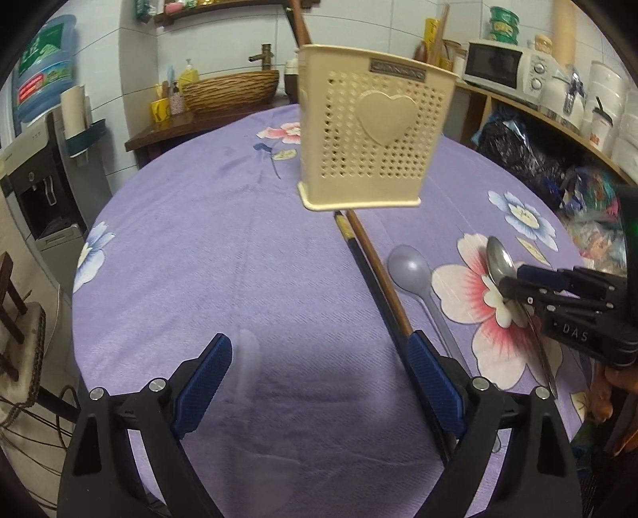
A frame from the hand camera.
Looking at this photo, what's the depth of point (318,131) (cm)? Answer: Close to 17.6 cm.
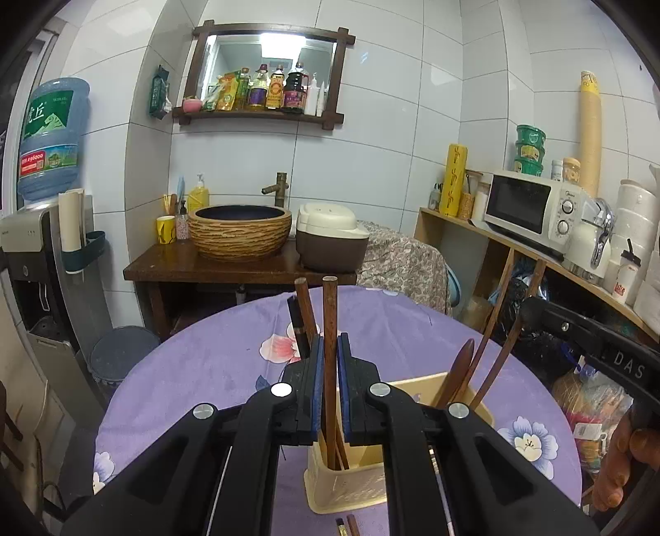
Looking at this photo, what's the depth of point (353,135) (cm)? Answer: Close to 105.4 cm.
